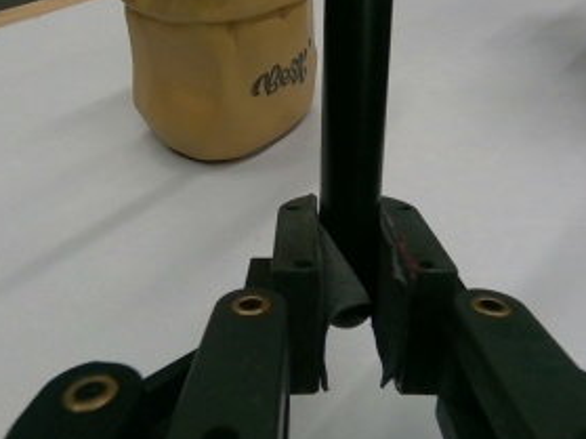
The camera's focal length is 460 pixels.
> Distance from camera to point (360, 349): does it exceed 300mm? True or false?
false
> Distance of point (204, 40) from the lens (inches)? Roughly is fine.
6in
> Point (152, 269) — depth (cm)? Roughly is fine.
16cm
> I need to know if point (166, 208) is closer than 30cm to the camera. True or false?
true
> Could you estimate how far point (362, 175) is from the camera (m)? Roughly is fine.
0.07m
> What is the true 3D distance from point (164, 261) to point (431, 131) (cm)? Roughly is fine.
14cm
